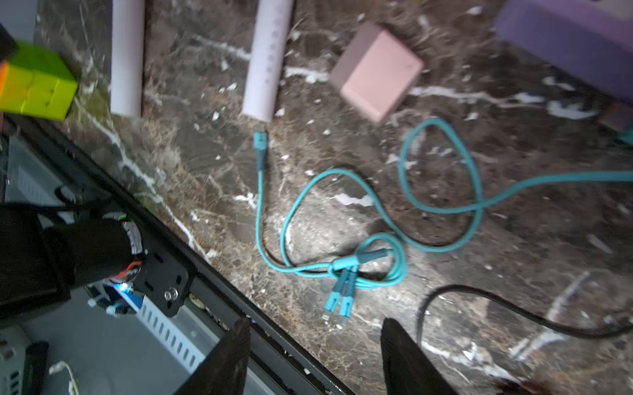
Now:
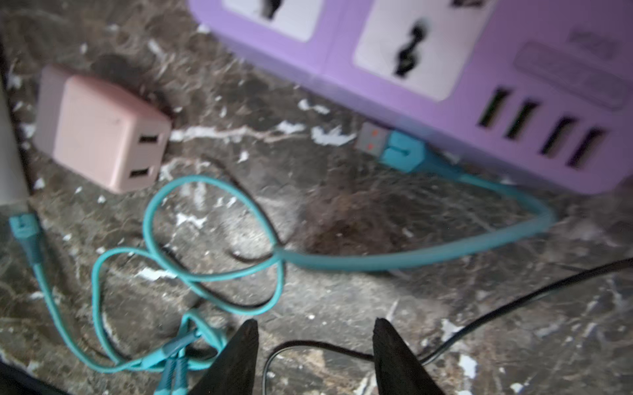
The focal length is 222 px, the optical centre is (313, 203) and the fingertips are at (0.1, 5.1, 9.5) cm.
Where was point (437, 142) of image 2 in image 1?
out of view
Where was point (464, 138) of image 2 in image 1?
out of view
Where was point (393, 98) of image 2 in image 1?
out of view
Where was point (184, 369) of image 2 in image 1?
[354, 283]
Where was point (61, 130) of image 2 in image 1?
[360, 67]
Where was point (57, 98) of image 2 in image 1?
[368, 43]
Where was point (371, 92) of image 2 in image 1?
out of view
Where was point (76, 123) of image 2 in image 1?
[374, 63]
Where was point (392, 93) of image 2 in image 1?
out of view
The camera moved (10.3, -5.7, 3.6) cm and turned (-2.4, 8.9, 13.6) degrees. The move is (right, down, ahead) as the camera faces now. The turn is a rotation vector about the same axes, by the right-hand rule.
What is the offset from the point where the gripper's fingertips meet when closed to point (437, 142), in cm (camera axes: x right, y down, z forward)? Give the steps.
Same point in image 1: out of view, so can't triangulate
Depth ≈ 9.4 cm
Right of the camera ≈ 5.3 cm
Down from the camera ≈ -2.4 cm
Offset = (right, down, depth) − fingertips = (5.3, -2.4, 9.4) − (0.1, 5.1, 9.5) = (5.2, -7.5, -0.1) cm
Is that point where the fingertips would close? no
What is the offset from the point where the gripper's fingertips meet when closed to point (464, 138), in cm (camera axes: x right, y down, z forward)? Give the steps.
Same point in image 1: out of view, so can't triangulate
Depth ≈ 7.6 cm
Right of the camera = (x − centre x) × depth / focal length = (464 − 313) × 7.6 / 222 = 5.2 cm
Down from the camera = (y − centre y) × depth / focal length = (138 − 203) × 7.6 / 222 = -2.2 cm
Offset = (right, down, depth) − fingertips = (5.2, -2.2, 7.6) − (0.1, 5.1, 9.5) = (5.1, -7.3, -1.9) cm
Is that point where the fingertips would close? no
